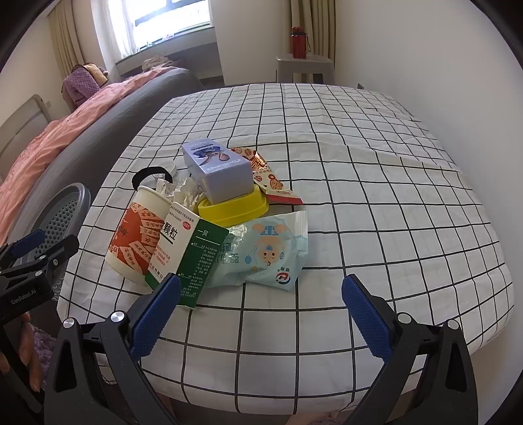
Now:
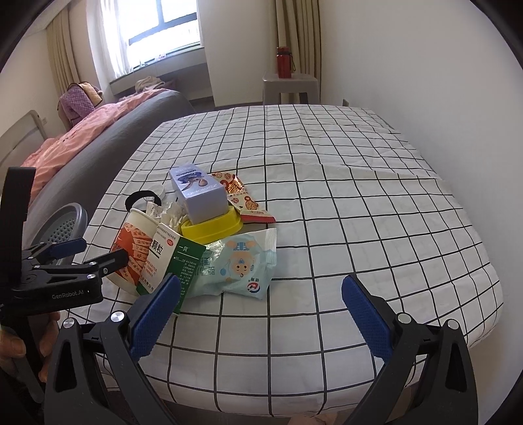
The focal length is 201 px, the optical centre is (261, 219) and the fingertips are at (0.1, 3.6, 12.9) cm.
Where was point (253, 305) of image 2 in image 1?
[281, 297]
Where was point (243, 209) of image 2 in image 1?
[268, 189]
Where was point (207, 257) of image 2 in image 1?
[229, 242]
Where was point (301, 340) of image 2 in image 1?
[331, 337]
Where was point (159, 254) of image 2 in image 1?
[172, 239]
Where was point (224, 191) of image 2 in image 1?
[250, 166]
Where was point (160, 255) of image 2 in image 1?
[174, 240]
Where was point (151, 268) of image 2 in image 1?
[162, 256]
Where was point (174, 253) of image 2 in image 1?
[191, 238]
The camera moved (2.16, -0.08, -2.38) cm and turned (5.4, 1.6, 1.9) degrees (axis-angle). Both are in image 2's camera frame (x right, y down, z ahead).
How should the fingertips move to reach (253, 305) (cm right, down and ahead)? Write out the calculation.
Match in image 1: (281, 297)
Lens distortion: small
Without the rotation = (281, 297) rotated by (-5.4, -1.6, -1.9) degrees = (279, 319)
Parallax in x = 279 − 253 = 26 px
Pixels from centre = 279 − 261 = 18 px
Depth = (focal length × move right − pixels from centre × move ahead) / parallax = (201 × 2.16 − 18 × (-2.38)) / 26 = (434.16 − (-42.84)) / 26 = 477 / 26 = 18.3 cm
Right of the camera ≈ -0.8 cm
Down from the camera ≈ 8.4 cm
Offset = (right, down, depth) − fingertips = (-0.8, 8.4, 18.3) − (0.1, 3.6, 12.9) = (-0.9, 4.8, 5.4) cm
If I closed now, would that point be between the fingertips? no
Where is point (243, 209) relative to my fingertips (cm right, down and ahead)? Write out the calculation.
Match in image 1: (268, 189)
Lens distortion: small
Without the rotation = (268, 189) rotated by (-5.4, -1.6, -1.9) degrees = (262, 208)
Parallax in x = 262 − 243 = 19 px
Pixels from centre = 262 − 261 = 1 px
Depth = (focal length × move right − pixels from centre × move ahead) / parallax = (201 × 2.16 − 1 × (-2.38)) / 19 = (434.16 − (-2.38)) / 19 = 436.54 / 19 = 23.0 cm
Right of the camera = (x − centre x) × depth / focal length = (243 − 261) × 23.0 / 201 = -2.1 cm
Down from the camera = (y − centre y) × depth / focal length = (209 − 219) × 23.0 / 201 = -1.1 cm
Offset = (right, down, depth) − fingertips = (-2.1, -1.1, 23.0) − (0.1, 3.6, 12.9) = (-2.2, -4.7, 10.1) cm
If I closed now, would that point be between the fingertips? no
